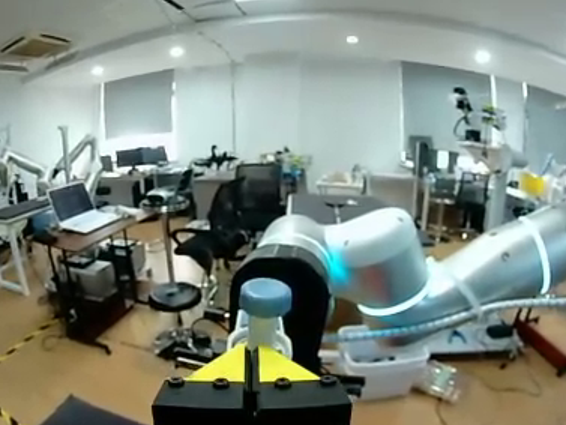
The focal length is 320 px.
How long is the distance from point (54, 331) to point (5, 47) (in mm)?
3184

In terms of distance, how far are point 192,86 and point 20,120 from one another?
2.938 meters

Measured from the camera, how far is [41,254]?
9.877 feet

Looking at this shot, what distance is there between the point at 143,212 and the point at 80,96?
454.1 cm

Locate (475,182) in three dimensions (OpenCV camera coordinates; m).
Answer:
(2.855, -0.476, 4.099)

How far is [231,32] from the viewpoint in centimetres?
335.5

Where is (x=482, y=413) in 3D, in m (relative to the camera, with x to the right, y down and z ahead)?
(1.056, 0.984, 1.143)

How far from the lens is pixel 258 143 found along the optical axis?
4.820 metres

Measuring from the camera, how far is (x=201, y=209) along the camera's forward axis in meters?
3.719

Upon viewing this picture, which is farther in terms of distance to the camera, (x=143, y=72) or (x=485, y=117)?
(x=143, y=72)

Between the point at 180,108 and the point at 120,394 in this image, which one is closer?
the point at 120,394

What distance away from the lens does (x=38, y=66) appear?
10.719 feet

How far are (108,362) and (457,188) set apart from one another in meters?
4.337

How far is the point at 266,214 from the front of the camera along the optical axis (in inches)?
114.87

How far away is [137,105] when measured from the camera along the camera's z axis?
16.569 ft

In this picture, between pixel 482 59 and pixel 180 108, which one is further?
pixel 180 108

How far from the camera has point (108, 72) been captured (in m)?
4.394

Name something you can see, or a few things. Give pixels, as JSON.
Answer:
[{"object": "grey-blue plunger button", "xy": [264, 296]}]
